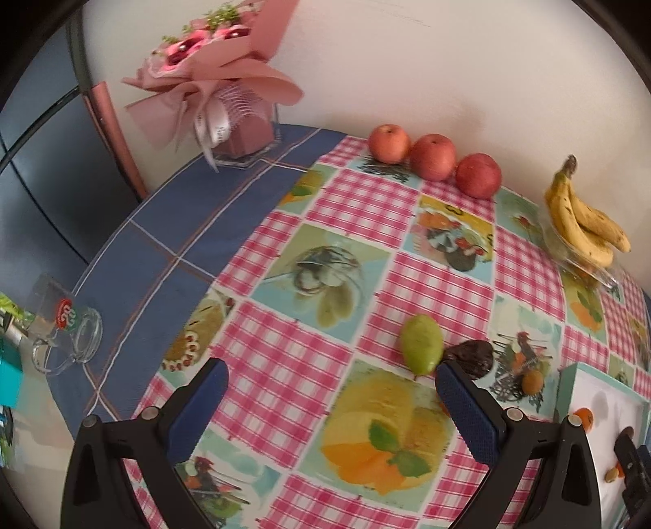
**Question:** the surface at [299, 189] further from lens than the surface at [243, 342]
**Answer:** Yep.

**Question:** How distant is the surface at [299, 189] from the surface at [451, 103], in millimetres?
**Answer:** 301 millimetres.

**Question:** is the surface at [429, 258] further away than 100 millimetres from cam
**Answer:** Yep.

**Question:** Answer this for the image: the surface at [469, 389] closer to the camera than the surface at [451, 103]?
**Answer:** Yep.

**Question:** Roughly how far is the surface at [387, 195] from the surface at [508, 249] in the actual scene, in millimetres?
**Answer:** 184 millimetres.

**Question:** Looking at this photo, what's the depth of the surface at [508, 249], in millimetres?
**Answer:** 273 millimetres.

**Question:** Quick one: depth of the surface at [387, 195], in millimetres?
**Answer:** 321 millimetres.

